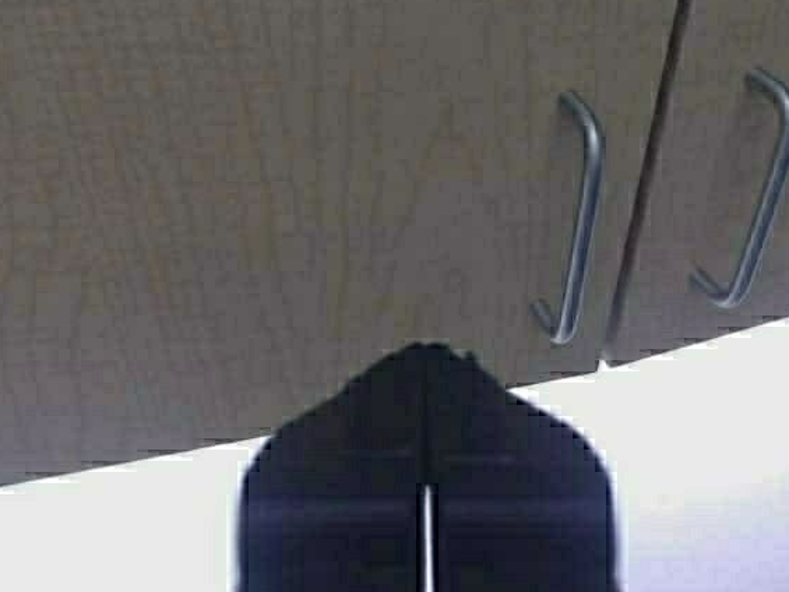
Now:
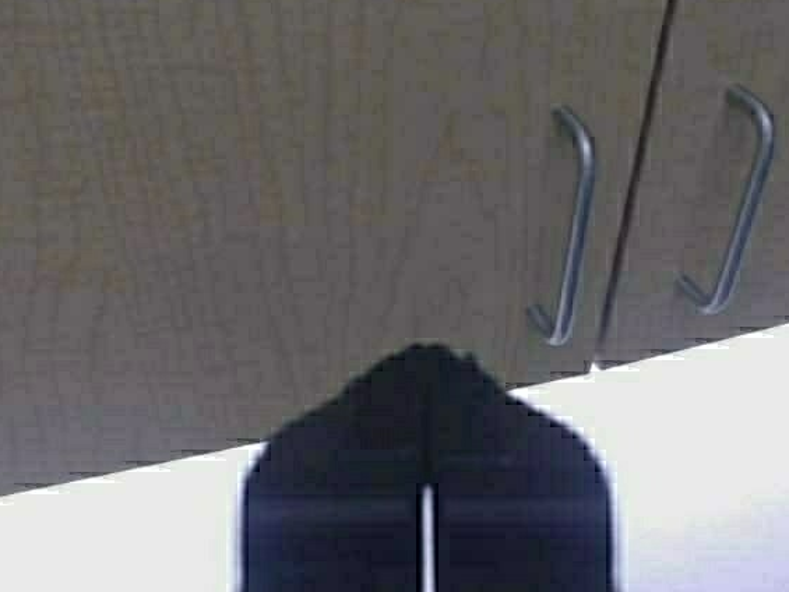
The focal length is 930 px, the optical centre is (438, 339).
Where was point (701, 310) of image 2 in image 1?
[717, 304]
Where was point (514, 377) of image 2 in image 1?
[516, 377]
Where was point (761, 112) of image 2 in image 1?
[784, 97]
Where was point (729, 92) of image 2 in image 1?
[749, 77]
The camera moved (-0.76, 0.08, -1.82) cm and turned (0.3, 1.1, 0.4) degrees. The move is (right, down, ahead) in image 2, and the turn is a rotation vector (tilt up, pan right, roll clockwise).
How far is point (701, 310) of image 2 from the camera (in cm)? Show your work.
Match in image 1: (717, 304)
Lens distortion: small
Without the rotation = (717, 304) rotated by (-0.3, -1.1, -0.4) degrees = (697, 307)
Disparity in x = 697 - 701 = -4 px, too small to triangulate
Estimated depth ≈ 44.6 cm
